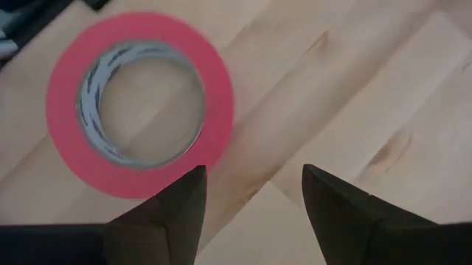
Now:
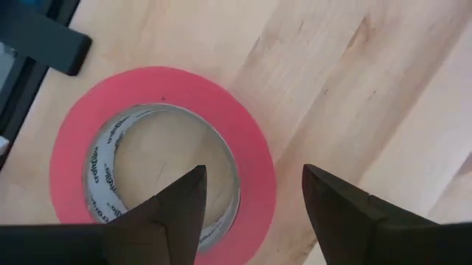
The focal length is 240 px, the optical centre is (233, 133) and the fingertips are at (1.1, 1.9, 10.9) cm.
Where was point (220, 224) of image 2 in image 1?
[176, 152]
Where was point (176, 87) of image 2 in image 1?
[177, 34]
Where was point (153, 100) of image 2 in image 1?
[155, 39]
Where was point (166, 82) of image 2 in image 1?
[170, 28]
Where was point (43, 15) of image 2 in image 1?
out of view
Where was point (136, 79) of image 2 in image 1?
[147, 20]
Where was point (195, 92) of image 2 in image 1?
[190, 42]
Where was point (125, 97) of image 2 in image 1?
[135, 31]
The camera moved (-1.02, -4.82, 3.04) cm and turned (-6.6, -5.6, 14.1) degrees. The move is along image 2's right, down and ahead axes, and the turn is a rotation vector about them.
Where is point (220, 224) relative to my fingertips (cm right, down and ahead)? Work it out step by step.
Match in image 1: (176, 152)
Lens distortion: small
Without the rotation = (176, 152) rotated by (6.6, 5.6, -14.1) degrees = (203, 135)
Parallax in y = 135 − 224 = -89 px
Pixels from centre = 135 − 133 = 2 px
Depth = (focal length × move down − pixels from centre × move ahead) ÷ parallax = (240 × (-4.82) − 2 × 3.04) ÷ (-89) = (-1156.8 − 6.08) ÷ (-89) = -1162.88 ÷ (-89) = 13.1 cm
Right of the camera = (x − centre x) × depth ÷ focal length = (220 − 233) × 13.1 ÷ 240 = -0.7 cm
Down from the camera = (y − centre y) × depth ÷ focal length = (224 − 133) × 13.1 ÷ 240 = 5.0 cm
From the fingertips = (right, down, depth) − fingertips = (-0.7, 5.0, 13.1) − (1.1, 1.9, 10.9) = (-1.8, 3.1, 2.2) cm
If I closed now, would that point be between the fingertips? no
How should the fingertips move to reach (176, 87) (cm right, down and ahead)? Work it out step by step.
Match in image 1: (177, 34)
Lens distortion: small
Without the rotation = (177, 34) rotated by (6.6, 5.6, -14.1) degrees = (172, 18)
Parallax in y = 18 − 87 = -69 px
Pixels from centre = 18 − 133 = -115 px
Depth = (focal length × move down − pixels from centre × move ahead) ÷ parallax = (240 × (-4.82) − (-115) × 3.04) ÷ (-69) = (-1156.8 − (-349.6)) ÷ (-69) = -807.2 ÷ (-69) = 11.7 cm
Right of the camera = (x − centre x) × depth ÷ focal length = (176 − 233) × 11.7 ÷ 240 = -2.8 cm
Down from the camera = (y − centre y) × depth ÷ focal length = (87 − 133) × 11.7 ÷ 240 = -2.2 cm
From the fingertips = (right, down, depth) − fingertips = (-2.8, -2.2, 11.7) − (1.1, 1.9, 10.9) = (-3.9, -4.1, 0.8) cm
If I closed now, would that point be between the fingertips? no
